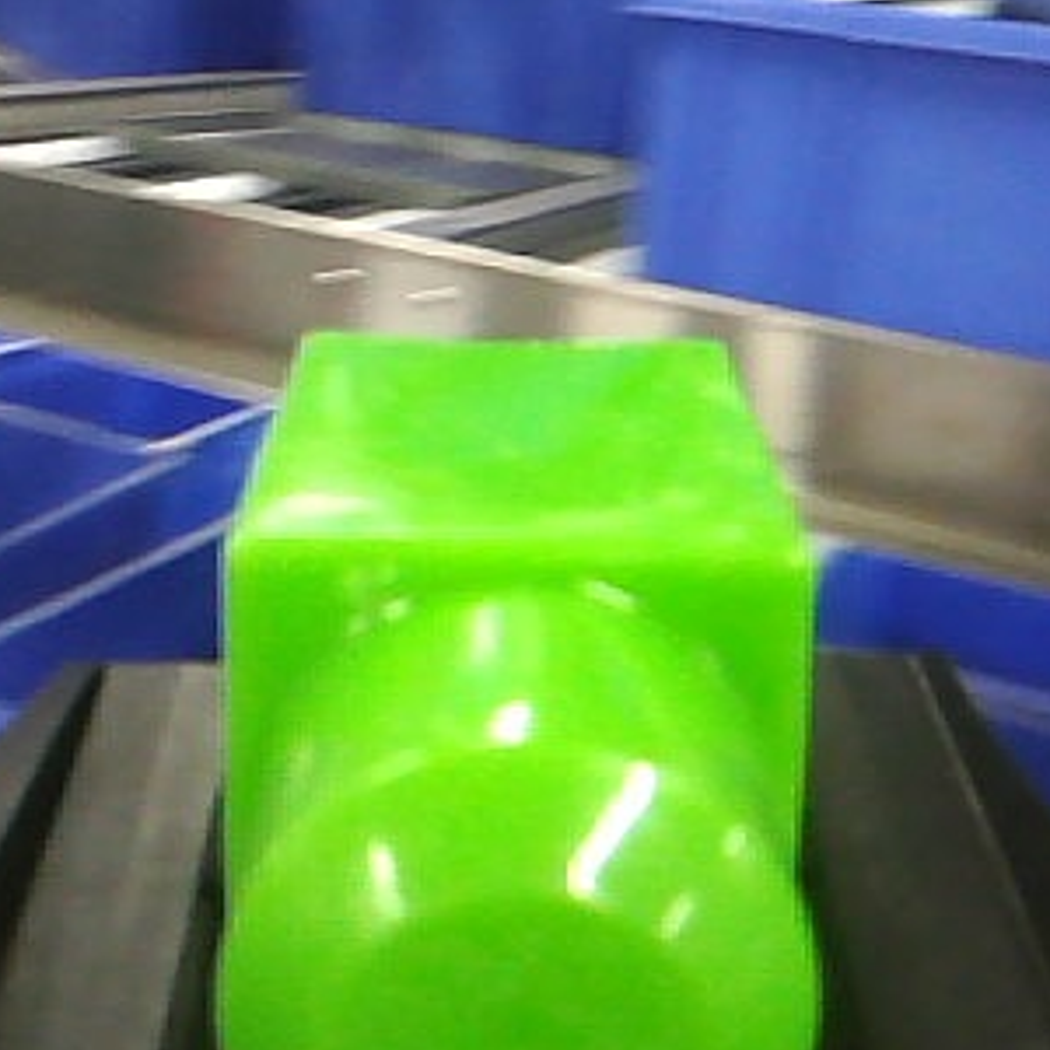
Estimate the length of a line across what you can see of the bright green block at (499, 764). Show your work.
True size ≈ 3.2 cm
Opposite edges: (225, 764), (806, 764)
Size in the image = 806 - 225 = 581 px
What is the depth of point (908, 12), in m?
0.818
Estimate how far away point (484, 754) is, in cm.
8.5
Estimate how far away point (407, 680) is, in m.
0.090
